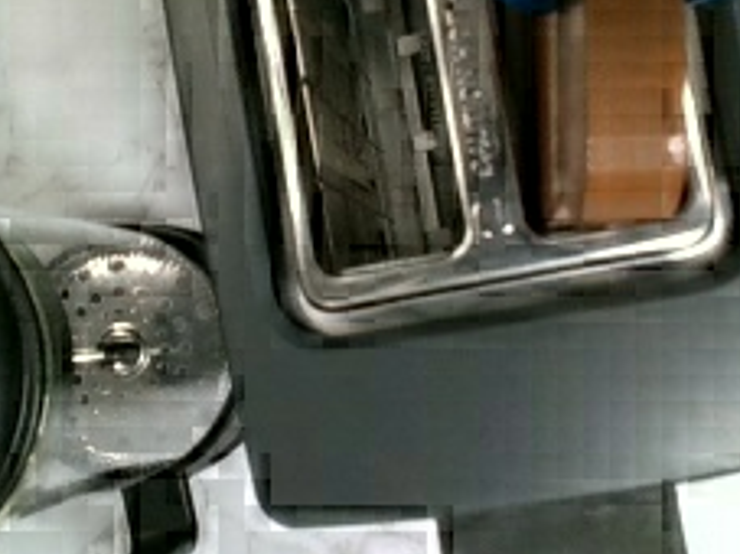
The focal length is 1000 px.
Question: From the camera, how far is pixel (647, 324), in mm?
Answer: 214

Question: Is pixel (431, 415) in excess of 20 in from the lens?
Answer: No.

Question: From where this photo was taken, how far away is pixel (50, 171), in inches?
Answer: 16.9

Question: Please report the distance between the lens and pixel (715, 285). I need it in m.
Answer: 0.211

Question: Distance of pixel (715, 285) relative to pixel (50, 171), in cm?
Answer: 30.5

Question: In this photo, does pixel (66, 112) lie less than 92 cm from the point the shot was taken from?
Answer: Yes.

